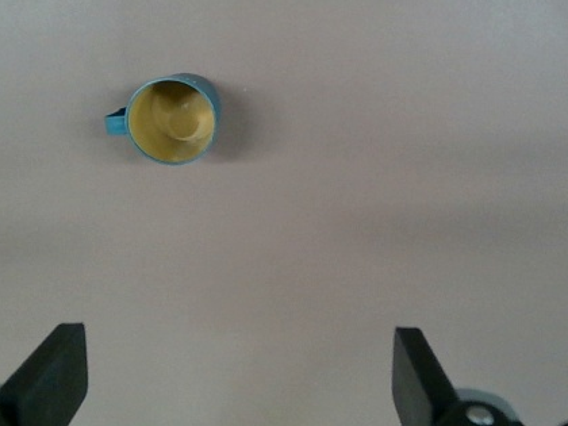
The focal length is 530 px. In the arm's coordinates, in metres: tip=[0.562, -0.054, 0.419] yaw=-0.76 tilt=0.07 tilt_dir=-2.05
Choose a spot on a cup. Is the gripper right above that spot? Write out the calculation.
Cup: at (169, 119)
Where the gripper would land: (257, 132)
Error right in the picture ≈ -0.095 m
Error up in the picture ≈ 0.016 m
Picture right, in the arm's axes = (cos(yaw), sin(yaw)) = (cos(-0.76), sin(-0.76)) = (0.725, -0.689)
Picture up, in the arm's axes = (-sin(yaw), cos(yaw)) = (0.689, 0.725)
Move = error right · picture right + error up · picture up = -0.095 · (0.725, -0.689) + 0.016 · (0.689, 0.725) = (-0.058, 0.077) m
Goal = tip + move = (0.562, -0.054) + (-0.058, 0.077) = (0.504, 0.023) m
Length of the move = √((-0.058)² + 0.077²) = 0.096 m
Lined up (within 0.02 m)? 0.096 ≥ 0.02, so no
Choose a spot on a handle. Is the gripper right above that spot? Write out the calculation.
Handle: at (115, 122)
Where the gripper would land: (257, 132)
Error right in the picture ≈ -0.131 m
Error up in the picture ≈ 0.025 m
Picture right, in the arm's axes = (cos(yaw), sin(yaw)) = (cos(-0.76), sin(-0.76)) = (0.725, -0.689)
Picture up, in the arm's axes = (-sin(yaw), cos(yaw)) = (0.689, 0.725)
Move = error right · picture right + error up · picture up = -0.131 · (0.725, -0.689) + 0.025 · (0.689, 0.725) = (-0.078, 0.108) m
Goal = tip + move = (0.562, -0.054) + (-0.078, 0.108) = (0.484, 0.054) m
Length of the move = √((-0.078)² + 0.108²) = 0.133 m
Lined up (within 0.02 m)? 0.133 ≥ 0.02, so no
